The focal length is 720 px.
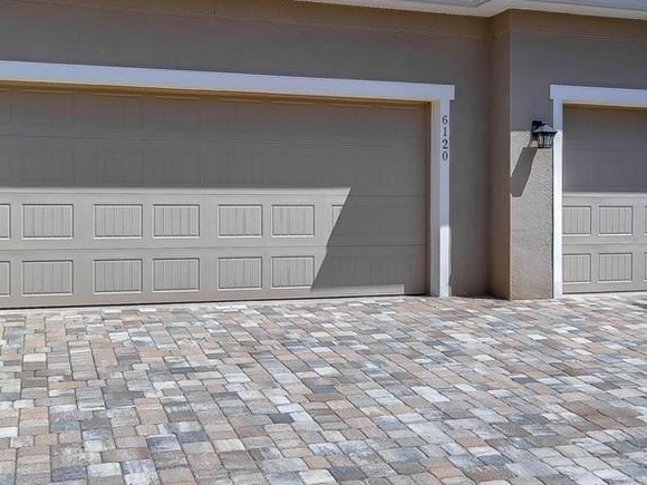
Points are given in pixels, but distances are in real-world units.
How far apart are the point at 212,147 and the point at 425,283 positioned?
2.77 m

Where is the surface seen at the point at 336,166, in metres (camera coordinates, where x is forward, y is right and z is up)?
(7.62, 0.12, 0.83)

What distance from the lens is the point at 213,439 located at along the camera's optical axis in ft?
12.2

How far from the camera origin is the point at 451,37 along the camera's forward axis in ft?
25.3

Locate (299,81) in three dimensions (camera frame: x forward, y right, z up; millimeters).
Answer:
(7227, -259, 1651)

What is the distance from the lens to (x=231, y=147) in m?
7.25

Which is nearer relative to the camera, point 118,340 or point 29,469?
point 29,469

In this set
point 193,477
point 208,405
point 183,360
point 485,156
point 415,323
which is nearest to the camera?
point 193,477

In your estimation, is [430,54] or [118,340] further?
[430,54]

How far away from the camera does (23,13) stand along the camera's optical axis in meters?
6.43

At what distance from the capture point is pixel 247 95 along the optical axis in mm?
7209

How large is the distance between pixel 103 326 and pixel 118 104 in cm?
217

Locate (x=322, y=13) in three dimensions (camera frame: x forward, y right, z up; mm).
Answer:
(7223, -20, 2356)

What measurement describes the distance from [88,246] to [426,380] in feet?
12.2

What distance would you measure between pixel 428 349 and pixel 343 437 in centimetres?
202

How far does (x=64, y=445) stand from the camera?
3598 mm

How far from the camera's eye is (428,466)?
3.47 metres

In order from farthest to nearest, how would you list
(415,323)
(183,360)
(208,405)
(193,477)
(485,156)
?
(485,156)
(415,323)
(183,360)
(208,405)
(193,477)

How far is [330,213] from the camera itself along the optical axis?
7639mm

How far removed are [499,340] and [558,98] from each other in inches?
124

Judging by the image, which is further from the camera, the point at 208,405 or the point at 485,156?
the point at 485,156

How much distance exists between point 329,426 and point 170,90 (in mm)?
4193

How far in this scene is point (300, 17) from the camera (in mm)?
7155
